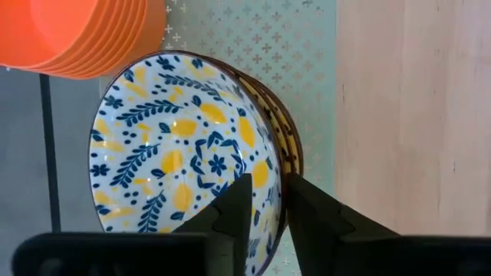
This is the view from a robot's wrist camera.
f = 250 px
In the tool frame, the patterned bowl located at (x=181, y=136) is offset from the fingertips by 5.2cm to the left, 0.4cm up and 5.2cm forward.
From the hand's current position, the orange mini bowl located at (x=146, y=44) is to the left.
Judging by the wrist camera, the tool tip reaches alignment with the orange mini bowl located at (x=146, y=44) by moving up.
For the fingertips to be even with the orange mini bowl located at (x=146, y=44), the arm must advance 13.1cm.
